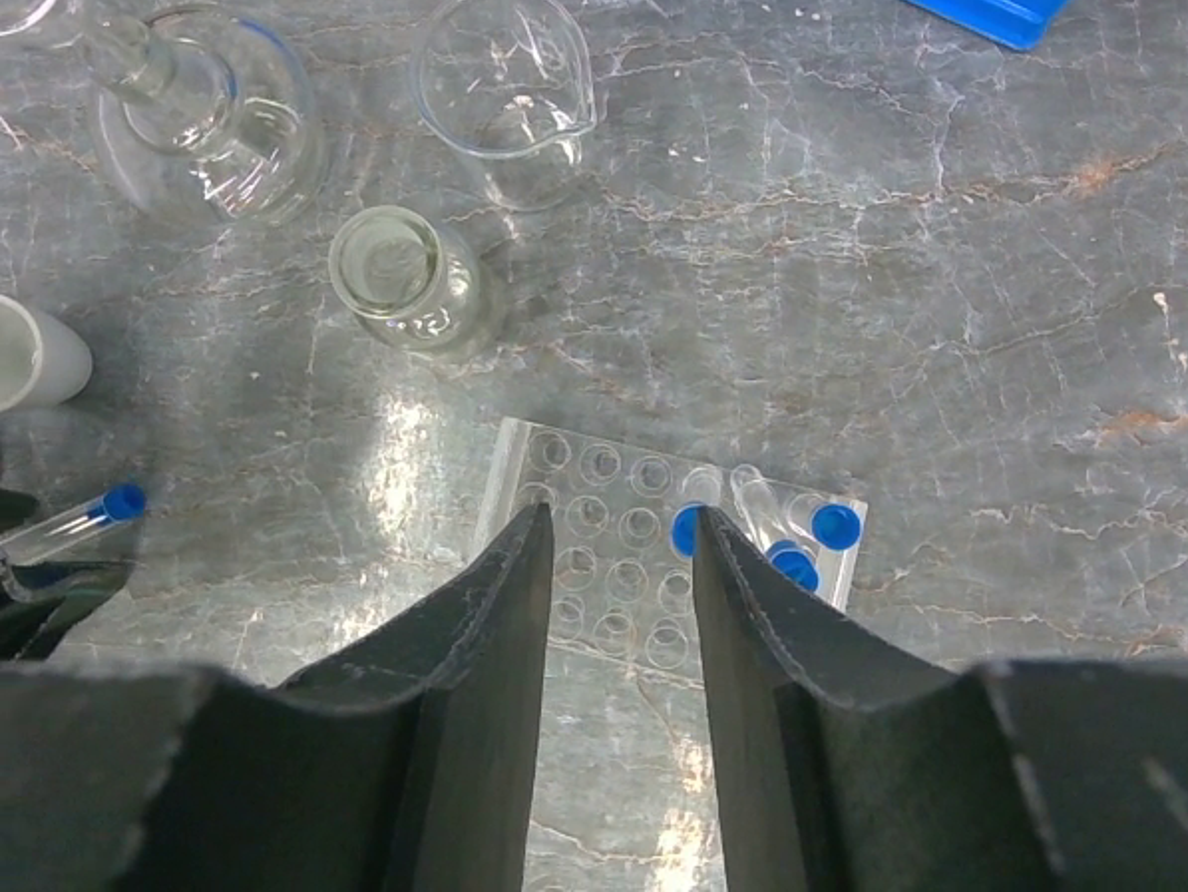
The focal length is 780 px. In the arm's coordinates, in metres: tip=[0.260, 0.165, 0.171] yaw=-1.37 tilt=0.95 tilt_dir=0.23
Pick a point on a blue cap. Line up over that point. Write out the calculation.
Blue cap: at (838, 524)
Where the gripper would land: (643, 501)
Error right in the picture ~ 0.058 m
Error up in the picture ~ -0.005 m
Picture right, in the arm's axes = (cos(yaw), sin(yaw)) = (cos(-1.37), sin(-1.37)) = (0.199, -0.980)
Picture up, in the arm's axes = (-sin(yaw), cos(yaw)) = (0.980, 0.199)
Move = error right * picture right + error up * picture up = 0.058 * (0.199, -0.980) + (-0.005) * (0.980, 0.199) = (0.007, -0.058) m
Goal = tip + move = (0.260, 0.165) + (0.007, -0.058) = (0.267, 0.107) m
Length of the move = sqrt(0.007**2 + (-0.058)**2) = 0.058 m
Lined up before moving (within 0.02 m)? 0.058 >= 0.02, so no
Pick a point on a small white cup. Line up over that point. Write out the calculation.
Small white cup: at (46, 363)
Where the gripper would land: (643, 501)
Error right in the picture ~ -0.216 m
Error up in the picture ~ 0.051 m
Picture right, in the arm's axes = (cos(yaw), sin(yaw)) = (cos(-1.37), sin(-1.37)) = (0.199, -0.980)
Picture up, in the arm's axes = (-sin(yaw), cos(yaw)) = (0.980, 0.199)
Move = error right * picture right + error up * picture up = -0.216 * (0.199, -0.980) + 0.051 * (0.980, 0.199) = (0.007, 0.222) m
Goal = tip + move = (0.260, 0.165) + (0.007, 0.222) = (0.267, 0.387) m
Length of the move = sqrt(0.007**2 + 0.222**2) = 0.222 m
Lined up before moving (within 0.02 m)? 0.222 >= 0.02, so no
